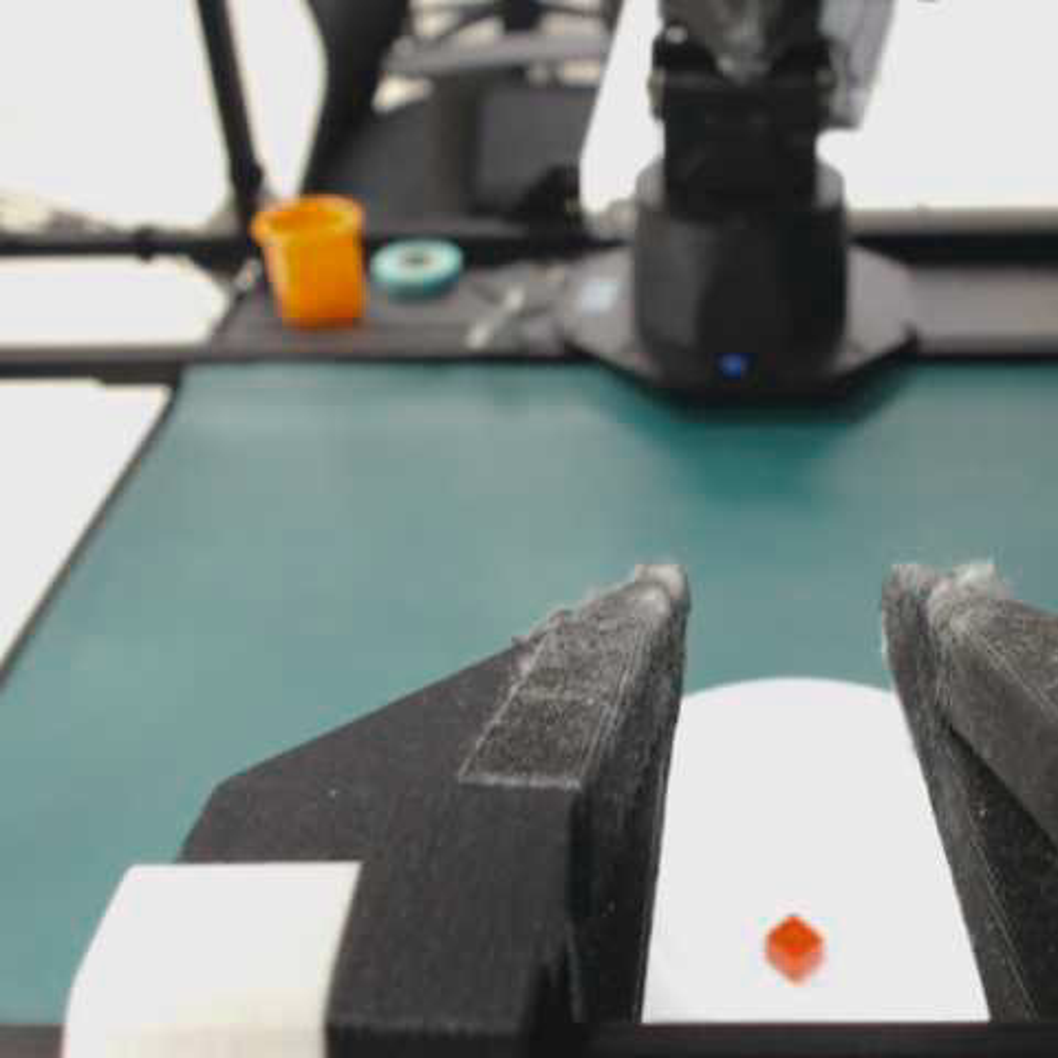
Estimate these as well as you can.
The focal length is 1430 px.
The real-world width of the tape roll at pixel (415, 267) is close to 5.0cm.
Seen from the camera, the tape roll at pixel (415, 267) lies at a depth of 79.6cm.
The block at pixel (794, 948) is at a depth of 42.8cm.
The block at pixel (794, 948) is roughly 1.8cm across.
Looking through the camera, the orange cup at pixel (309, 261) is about 73.9cm away.
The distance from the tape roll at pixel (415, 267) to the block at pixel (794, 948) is 49.6cm.
